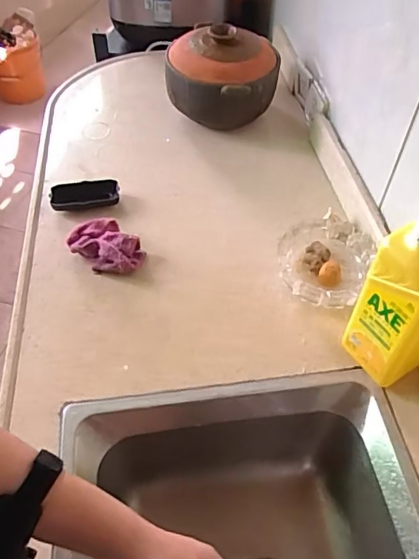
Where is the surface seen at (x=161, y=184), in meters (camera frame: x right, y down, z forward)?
(-0.087, -0.173, 0.870)

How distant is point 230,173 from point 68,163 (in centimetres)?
29.7

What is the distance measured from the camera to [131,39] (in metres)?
1.200

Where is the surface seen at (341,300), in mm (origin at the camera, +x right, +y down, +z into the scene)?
(180, 27, 673)

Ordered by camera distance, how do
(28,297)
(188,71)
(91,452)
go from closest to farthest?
(91,452)
(28,297)
(188,71)

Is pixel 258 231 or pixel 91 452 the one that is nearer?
pixel 91 452

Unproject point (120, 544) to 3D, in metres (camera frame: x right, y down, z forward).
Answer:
(-0.071, 0.209, 0.419)

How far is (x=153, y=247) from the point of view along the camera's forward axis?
763 millimetres

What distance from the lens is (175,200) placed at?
0.848m

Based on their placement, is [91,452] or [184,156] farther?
[184,156]

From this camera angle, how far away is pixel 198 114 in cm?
92.9

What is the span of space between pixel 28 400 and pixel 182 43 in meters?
0.670

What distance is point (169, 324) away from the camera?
27.42 inches

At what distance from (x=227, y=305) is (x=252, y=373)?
0.109 metres

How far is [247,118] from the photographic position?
910mm

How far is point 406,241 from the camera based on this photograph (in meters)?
0.497

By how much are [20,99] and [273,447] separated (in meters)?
2.090

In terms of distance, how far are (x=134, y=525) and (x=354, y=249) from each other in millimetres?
494

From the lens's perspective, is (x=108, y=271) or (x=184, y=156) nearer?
(x=108, y=271)

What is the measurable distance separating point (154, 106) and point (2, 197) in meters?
1.121

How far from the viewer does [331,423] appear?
0.736 m

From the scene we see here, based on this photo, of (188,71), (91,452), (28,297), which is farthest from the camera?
(188,71)

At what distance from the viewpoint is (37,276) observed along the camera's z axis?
2.396ft
